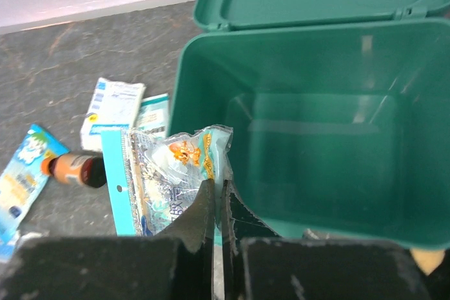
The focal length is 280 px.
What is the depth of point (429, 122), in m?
0.230
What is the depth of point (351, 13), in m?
0.218
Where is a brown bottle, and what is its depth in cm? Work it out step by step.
Location: (74, 169)
Edge pixels: (72, 183), (76, 155)
Span in the image = sqrt((76 - 72)**2 + (183 - 155)**2) = 28 px
True span ~ 3.9 cm
Depth = focal length * true span / span in the image = 280 * 3.9 / 28 = 39.0 cm
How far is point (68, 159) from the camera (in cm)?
38.7
